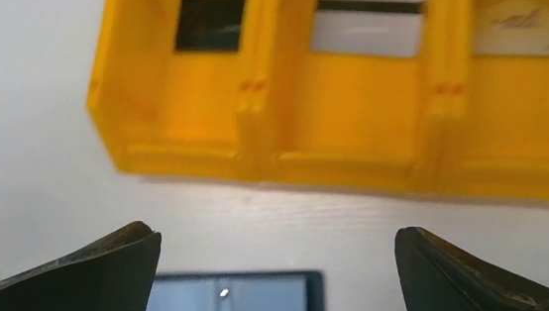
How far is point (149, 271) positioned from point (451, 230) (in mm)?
241

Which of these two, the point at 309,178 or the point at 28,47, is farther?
the point at 28,47

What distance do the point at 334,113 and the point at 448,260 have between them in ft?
0.820

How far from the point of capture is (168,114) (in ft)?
1.245

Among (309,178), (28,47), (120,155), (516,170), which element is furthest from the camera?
(28,47)

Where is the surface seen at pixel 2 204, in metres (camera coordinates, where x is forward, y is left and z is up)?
(0.404, 0.257, -0.047)

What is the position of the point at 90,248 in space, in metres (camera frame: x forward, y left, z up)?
(0.116, 0.050, -0.026)

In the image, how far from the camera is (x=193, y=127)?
0.373m

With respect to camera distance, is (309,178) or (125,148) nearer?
(309,178)

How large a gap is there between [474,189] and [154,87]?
0.267 m

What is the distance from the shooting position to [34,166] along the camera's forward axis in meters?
0.405

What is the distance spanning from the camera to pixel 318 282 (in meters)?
0.321

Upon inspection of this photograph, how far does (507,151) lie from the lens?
311 millimetres

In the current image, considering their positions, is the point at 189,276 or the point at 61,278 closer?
the point at 61,278

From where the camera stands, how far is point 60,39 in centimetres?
43.0

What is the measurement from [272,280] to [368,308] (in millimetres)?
76

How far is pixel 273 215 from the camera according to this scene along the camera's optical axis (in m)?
0.342

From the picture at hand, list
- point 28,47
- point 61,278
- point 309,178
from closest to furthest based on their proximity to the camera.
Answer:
point 61,278 < point 309,178 < point 28,47

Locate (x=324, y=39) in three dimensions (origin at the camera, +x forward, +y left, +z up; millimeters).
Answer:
(362, -42, 96)

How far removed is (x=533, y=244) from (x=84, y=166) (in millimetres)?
373

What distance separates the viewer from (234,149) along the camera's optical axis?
317mm

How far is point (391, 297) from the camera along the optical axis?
1.009 feet

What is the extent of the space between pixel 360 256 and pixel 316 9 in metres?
0.208
